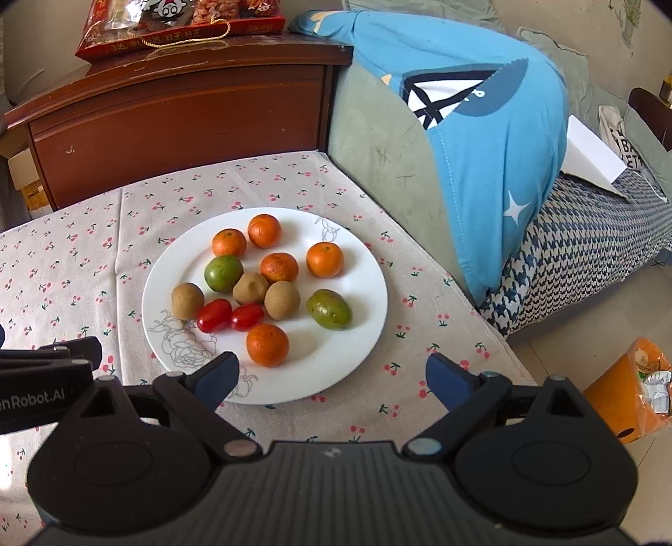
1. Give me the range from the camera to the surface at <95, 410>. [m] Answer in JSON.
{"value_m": 0.062}
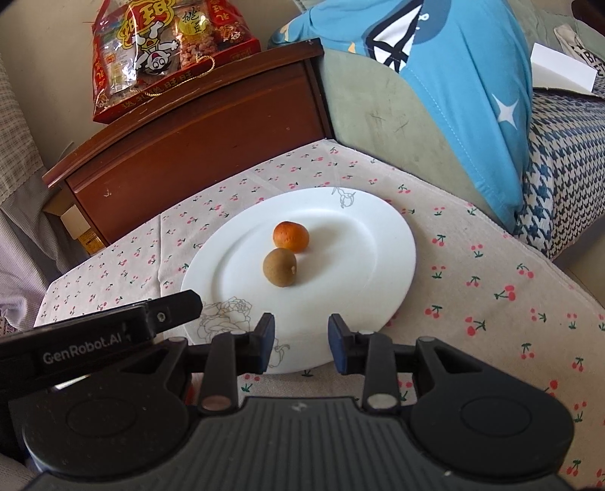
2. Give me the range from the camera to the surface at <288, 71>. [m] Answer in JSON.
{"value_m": 0.357}
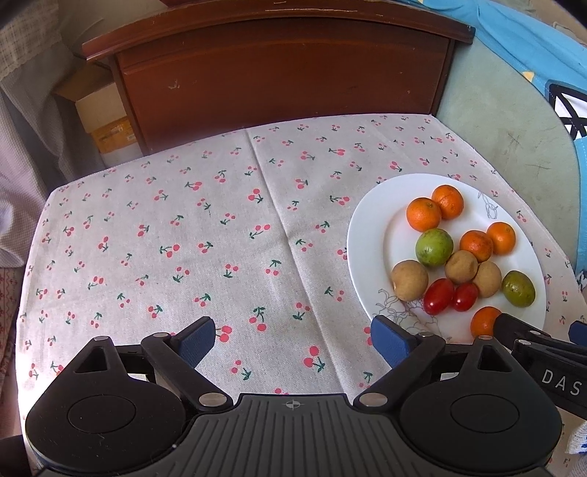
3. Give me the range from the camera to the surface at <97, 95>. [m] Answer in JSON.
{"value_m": 0.310}
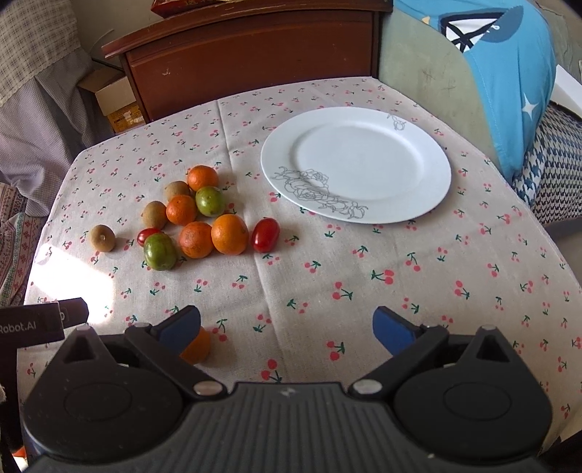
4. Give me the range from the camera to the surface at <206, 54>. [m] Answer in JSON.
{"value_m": 0.349}
